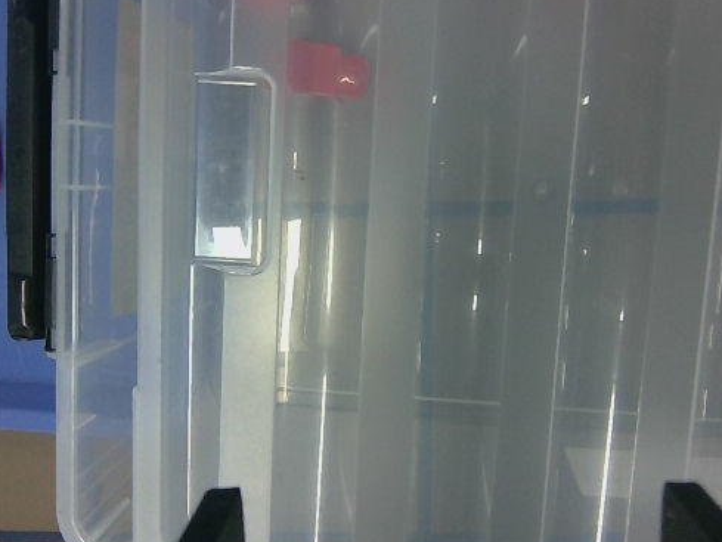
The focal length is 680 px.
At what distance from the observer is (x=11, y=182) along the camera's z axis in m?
0.317

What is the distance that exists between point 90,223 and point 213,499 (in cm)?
20.3

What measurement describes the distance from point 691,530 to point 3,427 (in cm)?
46.1

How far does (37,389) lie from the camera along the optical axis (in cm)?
48.2

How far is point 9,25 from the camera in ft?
1.012

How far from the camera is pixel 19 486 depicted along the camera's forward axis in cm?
49.9

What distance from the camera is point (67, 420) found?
0.310 metres

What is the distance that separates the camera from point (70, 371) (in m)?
0.309

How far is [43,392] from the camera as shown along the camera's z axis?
0.480 metres

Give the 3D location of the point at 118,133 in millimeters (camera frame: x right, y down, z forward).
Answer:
(-112, -64, 321)

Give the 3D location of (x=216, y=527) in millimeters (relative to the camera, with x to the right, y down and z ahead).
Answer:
(-27, 48, 130)

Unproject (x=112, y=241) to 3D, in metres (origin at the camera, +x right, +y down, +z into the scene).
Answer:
(-0.116, -0.014, 0.327)

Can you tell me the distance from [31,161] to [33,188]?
1.2 cm

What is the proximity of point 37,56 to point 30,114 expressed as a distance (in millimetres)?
26

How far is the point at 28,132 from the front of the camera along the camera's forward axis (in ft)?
1.027

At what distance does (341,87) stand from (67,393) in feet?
0.753

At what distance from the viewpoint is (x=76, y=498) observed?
1.032 feet
